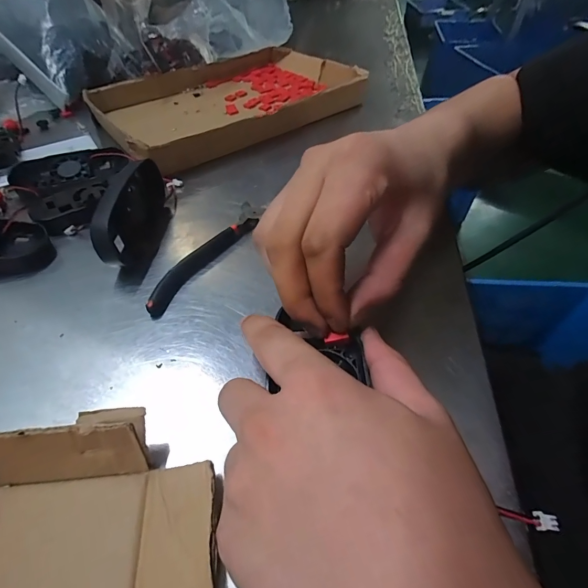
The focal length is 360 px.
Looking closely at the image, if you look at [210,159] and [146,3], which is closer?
[210,159]

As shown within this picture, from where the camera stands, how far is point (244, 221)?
30.9 centimetres

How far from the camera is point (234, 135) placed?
0.397 m

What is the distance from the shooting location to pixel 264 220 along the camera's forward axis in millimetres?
196

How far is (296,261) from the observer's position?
177mm

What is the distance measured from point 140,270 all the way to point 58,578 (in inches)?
7.70

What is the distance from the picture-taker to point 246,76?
0.575 metres

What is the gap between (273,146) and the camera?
1.398 ft

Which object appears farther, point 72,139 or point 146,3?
point 146,3

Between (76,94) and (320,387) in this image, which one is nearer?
(320,387)

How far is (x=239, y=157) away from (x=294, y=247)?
0.277 metres

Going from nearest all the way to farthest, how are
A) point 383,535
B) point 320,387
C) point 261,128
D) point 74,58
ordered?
point 383,535 < point 320,387 < point 261,128 < point 74,58

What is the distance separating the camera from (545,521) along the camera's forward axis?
16.9cm

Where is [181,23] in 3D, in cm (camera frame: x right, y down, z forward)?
(-21.0, -49.7, 66.4)

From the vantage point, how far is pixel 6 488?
16.4 centimetres

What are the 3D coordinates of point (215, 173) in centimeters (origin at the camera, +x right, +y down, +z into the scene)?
(-8.6, -12.8, 38.4)

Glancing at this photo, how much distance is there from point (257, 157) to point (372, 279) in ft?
0.898

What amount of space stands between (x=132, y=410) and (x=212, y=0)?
0.733 metres

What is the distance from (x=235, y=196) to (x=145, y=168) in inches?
3.36

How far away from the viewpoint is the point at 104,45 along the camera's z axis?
54.6 centimetres

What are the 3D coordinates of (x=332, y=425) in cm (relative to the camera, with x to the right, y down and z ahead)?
(1.2, 4.3, 11.8)

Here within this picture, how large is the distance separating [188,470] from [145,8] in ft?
2.287

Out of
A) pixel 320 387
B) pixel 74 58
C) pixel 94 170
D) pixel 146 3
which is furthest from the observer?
pixel 146 3
